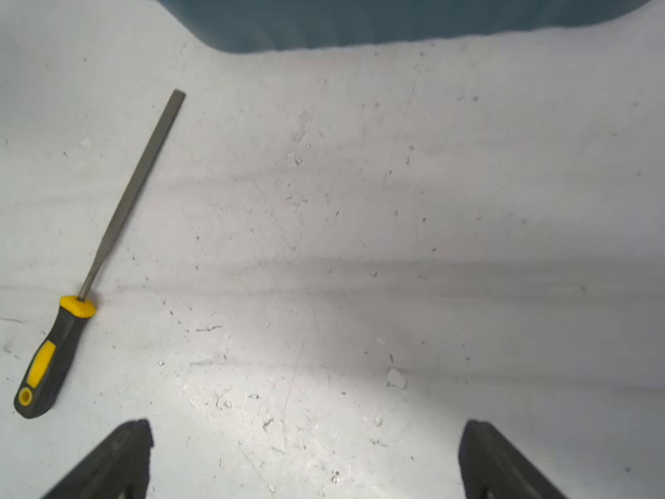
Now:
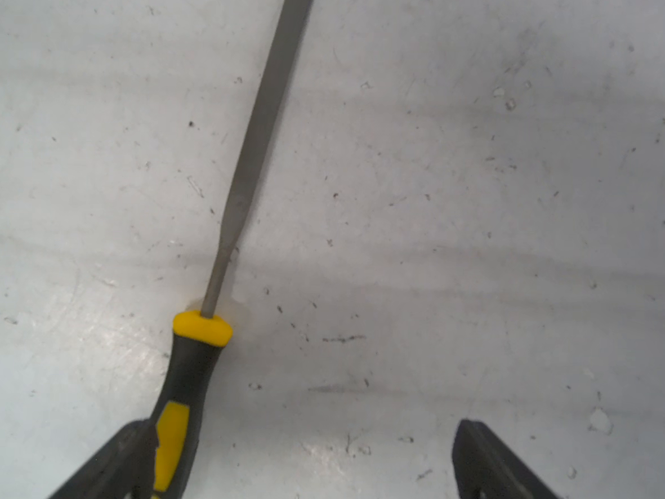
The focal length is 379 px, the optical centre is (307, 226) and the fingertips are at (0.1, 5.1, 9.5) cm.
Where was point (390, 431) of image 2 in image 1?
[243, 390]
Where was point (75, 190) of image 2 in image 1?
[69, 257]
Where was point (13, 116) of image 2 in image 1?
[43, 223]
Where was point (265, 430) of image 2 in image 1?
[168, 392]
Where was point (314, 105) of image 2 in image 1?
[183, 187]
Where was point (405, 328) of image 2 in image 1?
[246, 318]
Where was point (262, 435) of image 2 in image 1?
[166, 395]
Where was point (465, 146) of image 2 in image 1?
[272, 193]
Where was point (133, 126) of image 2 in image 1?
[94, 218]
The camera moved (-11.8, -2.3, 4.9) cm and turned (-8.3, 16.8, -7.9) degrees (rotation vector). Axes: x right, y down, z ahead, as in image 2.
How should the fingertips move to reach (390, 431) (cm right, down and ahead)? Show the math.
Same point in image 1: (243, 390)
Lens distortion: small
Without the rotation = (243, 390) rotated by (8.3, -16.8, 7.9) degrees = (106, 323)
Parallax in x = 106 - 390 = -284 px
Pixels from centre = 106 - 307 = -201 px
Depth = (focal length * move right - pixels from centre * move ahead) / parallax = (379 * (-11.8) - (-201) * 4.9) / (-284) = (-4472.2 - (-984.9)) / (-284) = -3487.3 / (-284) = 12.3 cm
Right of the camera ~ 2.7 cm
Down from the camera ~ 6.2 cm
Offset = (right, down, depth) - fingertips = (2.7, 6.2, 12.3) - (0.1, 5.1, 9.5) = (2.6, 1.1, 2.8) cm
Is that point where the fingertips would close? no
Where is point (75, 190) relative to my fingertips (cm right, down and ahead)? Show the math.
Same point in image 1: (69, 257)
Lens distortion: small
Without the rotation = (69, 257) rotated by (8.3, -16.8, 7.9) degrees = (-128, 151)
Parallax in x = -128 - 75 = -203 px
Pixels from centre = -128 - 307 = -435 px
Depth = (focal length * move right - pixels from centre * move ahead) / parallax = (379 * (-11.8) - (-435) * 4.9) / (-203) = (-4472.2 - (-2131.5)) / (-203) = -2340.7 / (-203) = 11.5 cm
Right of the camera = (x - centre x) * depth / focal length = (75 - 307) * 11.5 / 379 = -7.0 cm
Down from the camera = (y - centre y) * depth / focal length = (190 - 226) * 11.5 / 379 = -1.1 cm
Offset = (right, down, depth) - fingertips = (-7.0, -1.1, 11.5) - (0.1, 5.1, 9.5) = (-7.1, -6.2, 2.0) cm
Is that point where the fingertips would close? no
